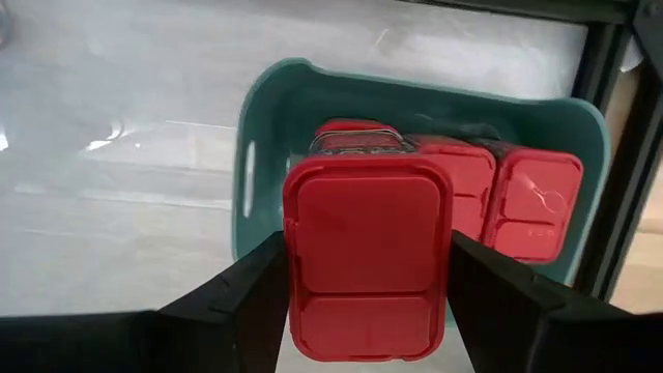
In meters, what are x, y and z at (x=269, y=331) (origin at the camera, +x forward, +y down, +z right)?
(0.079, 0.034, -0.016)

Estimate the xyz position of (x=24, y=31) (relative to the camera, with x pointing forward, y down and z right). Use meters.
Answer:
(0.236, -0.110, -0.220)

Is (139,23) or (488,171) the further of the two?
(139,23)

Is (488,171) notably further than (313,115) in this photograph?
No

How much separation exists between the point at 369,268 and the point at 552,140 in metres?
0.19

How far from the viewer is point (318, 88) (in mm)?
245

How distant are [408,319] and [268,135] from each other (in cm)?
16.1

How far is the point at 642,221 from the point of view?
0.28 metres

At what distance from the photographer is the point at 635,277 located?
296mm

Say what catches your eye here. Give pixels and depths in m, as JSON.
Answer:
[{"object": "red tin", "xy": [369, 263], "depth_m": 0.099}, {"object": "teal bin", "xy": [267, 135], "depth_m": 0.225}]

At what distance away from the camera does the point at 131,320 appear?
0.04 meters

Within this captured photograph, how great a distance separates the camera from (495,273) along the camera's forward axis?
0.07 meters

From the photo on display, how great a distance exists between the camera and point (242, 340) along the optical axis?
0.206ft

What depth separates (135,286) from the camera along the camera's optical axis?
0.953ft

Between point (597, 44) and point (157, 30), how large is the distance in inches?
12.51

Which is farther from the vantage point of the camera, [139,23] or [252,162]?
[139,23]

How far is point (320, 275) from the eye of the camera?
100 millimetres
